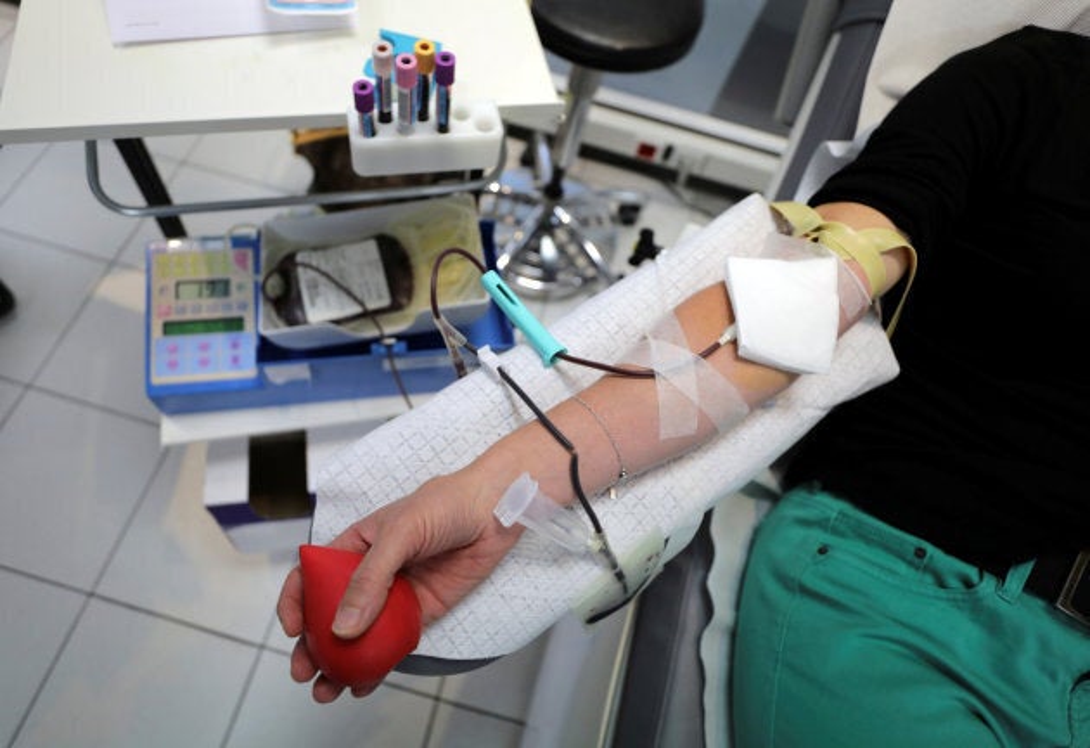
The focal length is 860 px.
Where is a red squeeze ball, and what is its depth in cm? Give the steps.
Position in the image: (369, 643)
Endpoints: (300, 546), (390, 670)
Size in pixels = √((390 − 300)² + (670 − 546)²) = 153 px
True size ≈ 9.0 cm
Depth = focal length × true size / size in pixels = 860 × 9.0 / 153 = 50.6 cm
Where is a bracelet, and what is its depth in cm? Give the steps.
Position in the image: (611, 442)
Endpoints: (577, 395), (616, 494)
Size in pixels = √((616 − 577)² + (494 − 395)²) = 106 px
True size ≈ 7.2 cm
Depth = focal length × true size / size in pixels = 860 × 7.2 / 106 = 58.4 cm
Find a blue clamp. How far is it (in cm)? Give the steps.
Position in the image: (521, 317)
Endpoints: (485, 274), (556, 355)
Size in pixels = √((556 − 485)² + (355 − 274)²) = 108 px
True size ≈ 7.3 cm
Depth = focal length × true size / size in pixels = 860 × 7.3 / 108 = 58.1 cm
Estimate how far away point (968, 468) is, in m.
0.67
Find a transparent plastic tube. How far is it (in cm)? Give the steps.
Position in the image: (542, 515)
Endpoints: (504, 492), (589, 542)
Size in pixels = √((589 − 504)² + (542 − 492)²) = 99 px
True size ≈ 6.4 cm
Depth = focal length × true size / size in pixels = 860 × 6.4 / 99 = 55.6 cm
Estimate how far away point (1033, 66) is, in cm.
65.4
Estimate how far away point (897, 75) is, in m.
0.76
